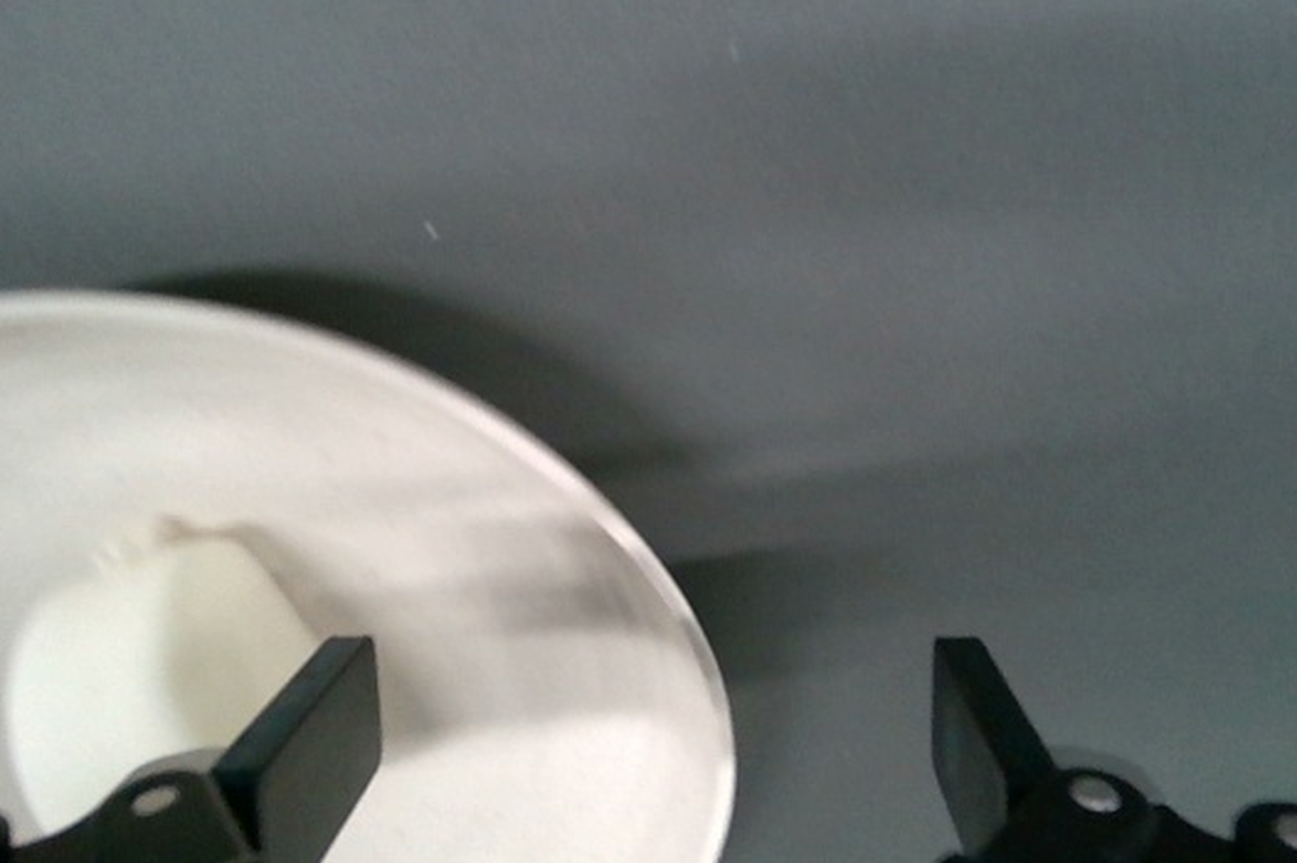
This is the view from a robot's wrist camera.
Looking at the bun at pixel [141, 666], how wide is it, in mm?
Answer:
around 38 millimeters
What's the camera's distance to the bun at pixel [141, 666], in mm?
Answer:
around 180 millimeters
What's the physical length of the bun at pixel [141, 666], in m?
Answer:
around 0.060 meters
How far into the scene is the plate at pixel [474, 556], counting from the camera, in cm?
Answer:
around 18.4 centimeters
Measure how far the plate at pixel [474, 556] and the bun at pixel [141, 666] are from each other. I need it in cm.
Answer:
around 6.6 centimeters
